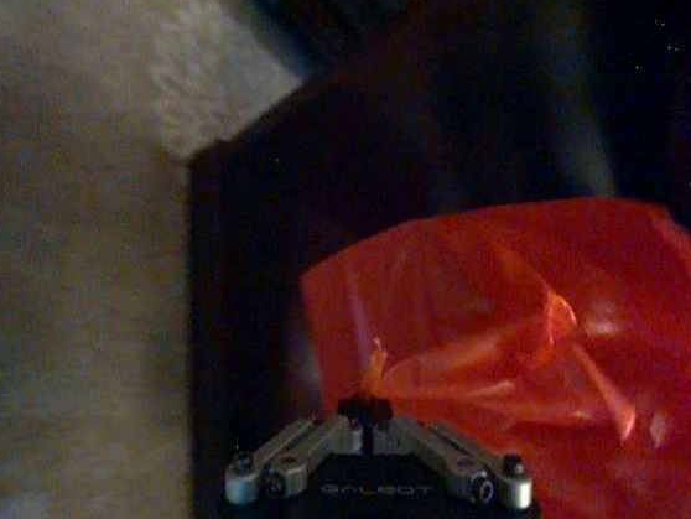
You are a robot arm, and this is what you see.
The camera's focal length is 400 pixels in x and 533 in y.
Operator: Looking at this photo, what's the depth of the spot at [93, 164]?
Robot: ~21.0 inches
Operator: Tell me the distance from the viewpoint to the spot at [162, 78].
Robot: ~26.1 inches
Operator: What depth would a depth sensor at the camera report for the spot at [169, 270]?
Robot: ~23.3 inches
Operator: How far are the spot at [162, 78] and the spot at [169, 270] from each other?
Robot: ~9.8 inches
Operator: Checking: how far is the spot at [140, 280] from my camera right now?
Robot: ~21.7 inches
Operator: What depth would a depth sensor at the camera report for the spot at [98, 123]?
Robot: ~21.8 inches
